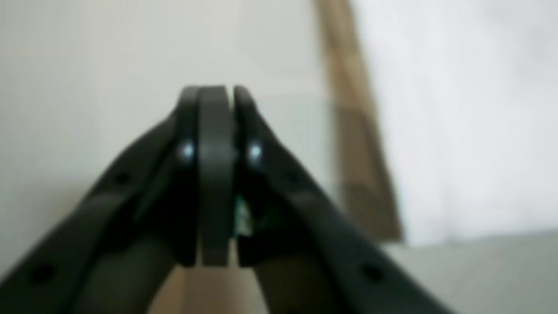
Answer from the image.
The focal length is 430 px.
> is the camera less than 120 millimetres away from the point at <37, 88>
no
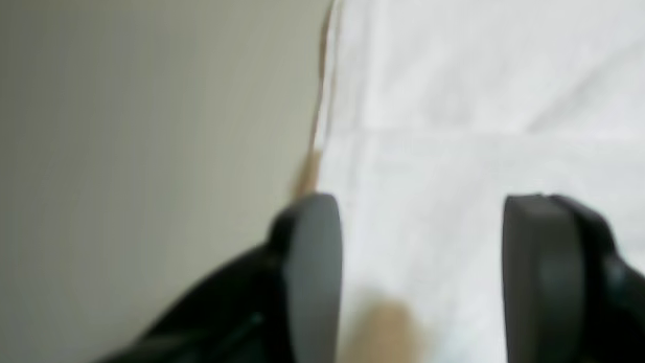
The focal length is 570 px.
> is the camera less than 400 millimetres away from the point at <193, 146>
yes
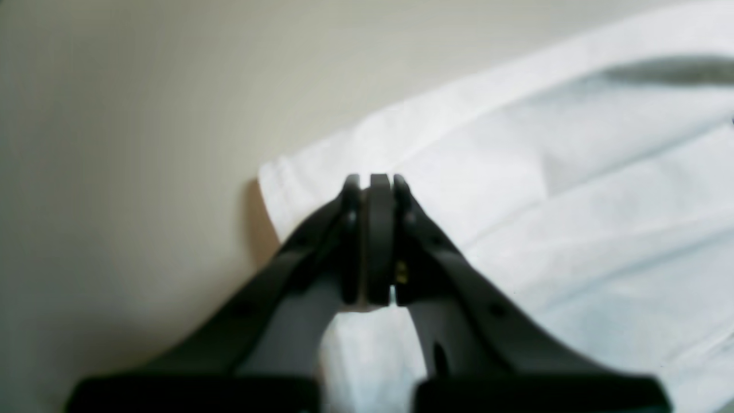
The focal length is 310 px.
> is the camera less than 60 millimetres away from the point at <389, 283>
no
